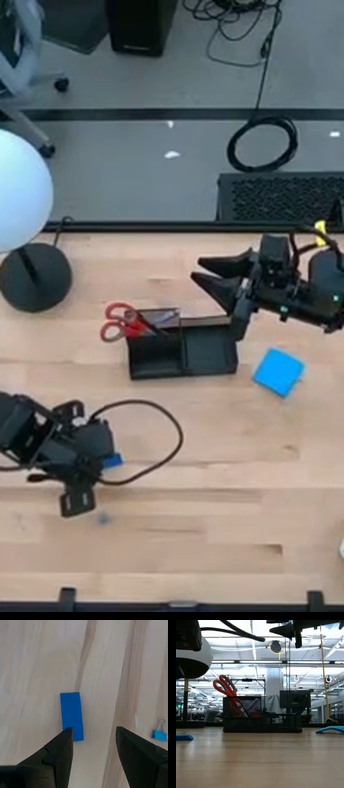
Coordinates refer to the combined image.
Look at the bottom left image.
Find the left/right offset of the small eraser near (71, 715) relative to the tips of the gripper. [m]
0.018 to the left
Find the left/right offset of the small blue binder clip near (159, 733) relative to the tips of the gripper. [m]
0.078 to the right
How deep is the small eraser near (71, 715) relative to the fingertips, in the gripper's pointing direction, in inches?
1.7
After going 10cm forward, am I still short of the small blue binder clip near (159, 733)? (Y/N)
N
